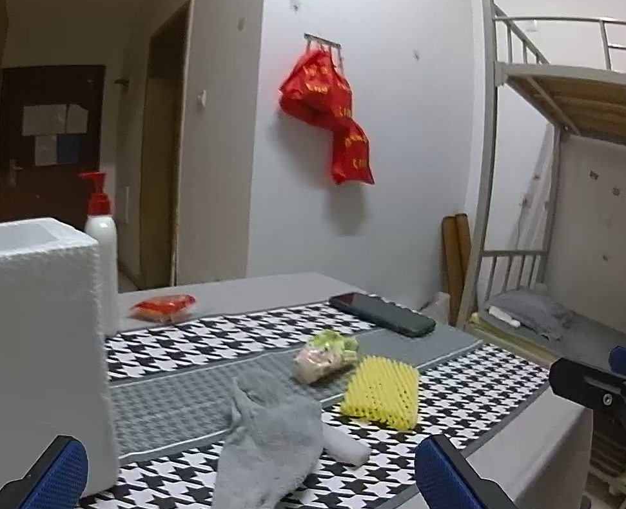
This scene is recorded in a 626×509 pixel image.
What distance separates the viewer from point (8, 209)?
9.531 feet

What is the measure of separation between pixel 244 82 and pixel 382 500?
5.346 ft

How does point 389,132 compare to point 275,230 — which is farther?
point 389,132

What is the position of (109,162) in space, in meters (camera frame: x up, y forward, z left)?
(0.974, 3.486, 1.942)

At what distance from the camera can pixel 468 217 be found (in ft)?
8.346

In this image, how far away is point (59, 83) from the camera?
2994 millimetres

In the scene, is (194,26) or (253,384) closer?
(253,384)

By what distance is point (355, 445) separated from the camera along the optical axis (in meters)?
0.274

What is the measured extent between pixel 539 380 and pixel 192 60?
7.150ft

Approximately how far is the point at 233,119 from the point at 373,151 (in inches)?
27.35

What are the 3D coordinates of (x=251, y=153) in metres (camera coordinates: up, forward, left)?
(0.409, 1.543, 0.235)

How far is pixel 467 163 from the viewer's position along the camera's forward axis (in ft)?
8.148

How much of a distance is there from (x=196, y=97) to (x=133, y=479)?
2.037 metres

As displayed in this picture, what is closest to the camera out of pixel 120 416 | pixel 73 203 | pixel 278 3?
pixel 120 416

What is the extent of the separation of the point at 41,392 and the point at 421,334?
1.610 ft

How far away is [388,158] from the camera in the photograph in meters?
1.999

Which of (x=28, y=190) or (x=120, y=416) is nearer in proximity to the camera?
(x=120, y=416)

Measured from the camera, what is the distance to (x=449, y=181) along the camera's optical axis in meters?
2.384

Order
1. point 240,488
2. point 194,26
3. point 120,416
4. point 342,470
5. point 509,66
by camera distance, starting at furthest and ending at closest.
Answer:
point 194,26 → point 509,66 → point 120,416 → point 342,470 → point 240,488

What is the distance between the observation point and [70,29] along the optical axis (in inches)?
114.59

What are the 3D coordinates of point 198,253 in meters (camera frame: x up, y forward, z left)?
(0.010, 2.004, 0.591)

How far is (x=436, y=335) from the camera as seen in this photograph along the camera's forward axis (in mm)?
561

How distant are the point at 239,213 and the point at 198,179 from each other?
45.9 centimetres
